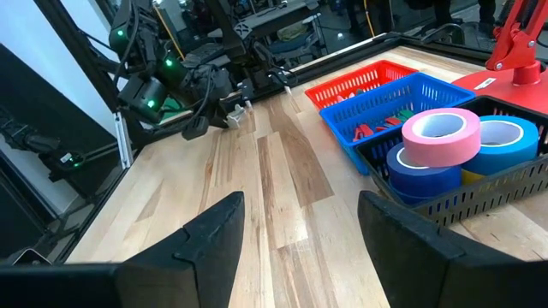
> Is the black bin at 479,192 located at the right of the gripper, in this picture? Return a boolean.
true
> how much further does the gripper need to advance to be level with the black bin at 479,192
96mm
